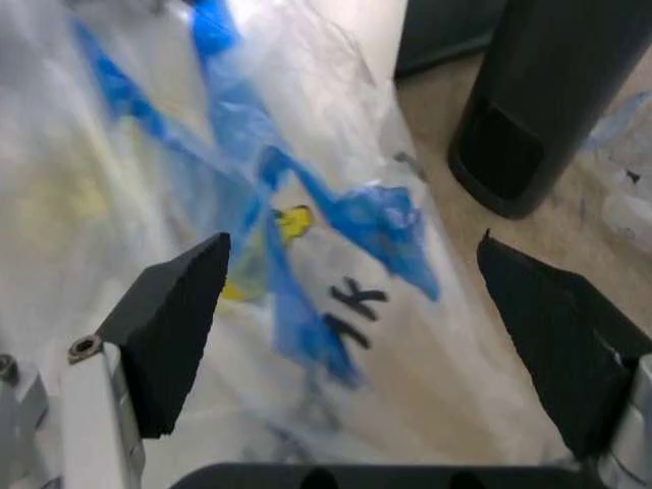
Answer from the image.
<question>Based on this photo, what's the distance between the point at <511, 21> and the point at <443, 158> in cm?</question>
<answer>about 27 centimeters</answer>
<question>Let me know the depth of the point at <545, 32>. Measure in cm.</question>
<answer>about 50 centimeters</answer>
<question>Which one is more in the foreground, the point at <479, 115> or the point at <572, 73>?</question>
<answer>the point at <572, 73></answer>
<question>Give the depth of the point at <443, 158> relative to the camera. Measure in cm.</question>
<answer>about 78 centimeters</answer>
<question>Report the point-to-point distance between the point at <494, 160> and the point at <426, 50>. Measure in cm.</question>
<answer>about 36 centimeters</answer>
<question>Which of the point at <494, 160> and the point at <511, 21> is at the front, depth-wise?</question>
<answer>the point at <511, 21></answer>
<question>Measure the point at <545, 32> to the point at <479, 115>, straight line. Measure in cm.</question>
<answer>about 16 centimeters</answer>
